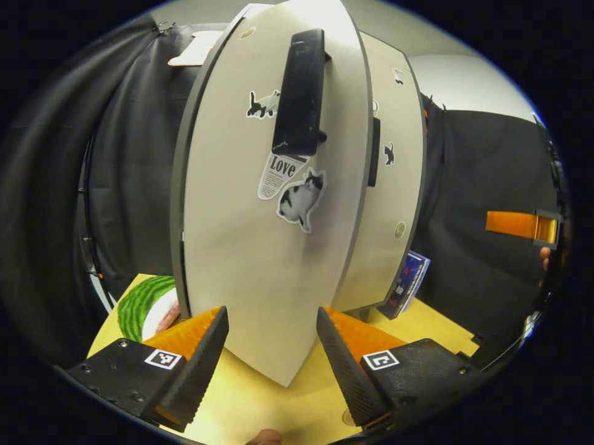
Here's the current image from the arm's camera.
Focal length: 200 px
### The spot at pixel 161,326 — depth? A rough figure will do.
About 31 centimeters

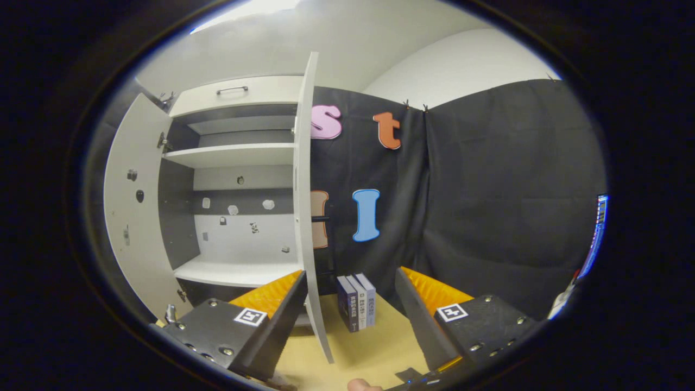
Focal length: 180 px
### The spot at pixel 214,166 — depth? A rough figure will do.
About 54 centimeters

